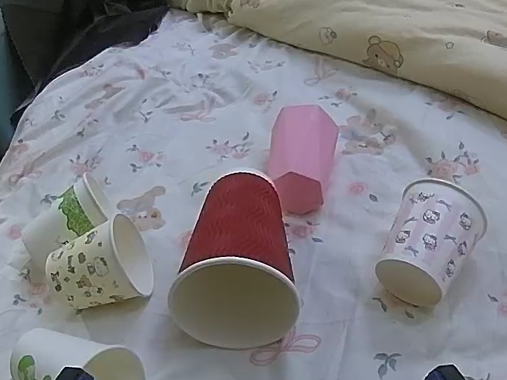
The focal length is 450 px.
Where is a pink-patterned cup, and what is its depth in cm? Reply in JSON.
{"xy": [442, 222], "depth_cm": 28.9}
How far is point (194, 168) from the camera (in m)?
0.481
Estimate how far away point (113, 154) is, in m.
0.515
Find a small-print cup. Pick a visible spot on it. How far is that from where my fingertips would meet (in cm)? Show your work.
Where the fingertips would meet: at (262, 373), depth ≈ 12.9 cm
Small-print cup: at (103, 266), depth ≈ 32.4 cm
Ahead = object depth − fingertip depth = 32.4 − 12.9 = 19.5 cm
Right of the fingertips ≈ -11.7 cm
Down from the fingertips ≈ -2.4 cm
Distance = √(ahead² + right² + down²) = √(19.5² + (-11.7)² + (-2.4)²) = 22.9 cm
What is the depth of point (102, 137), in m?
0.561
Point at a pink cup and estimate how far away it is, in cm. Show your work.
Position in the image: (303, 143)
Edges: (269, 153), (332, 164)
Apparent span = √((332 − 269)² + (164 − 153)²) = 64 px
Actual span ≈ 5.8 cm
Distance = focal length × actual span ÷ apparent span = 450 × 5.8 ÷ 64 = 40.8 cm
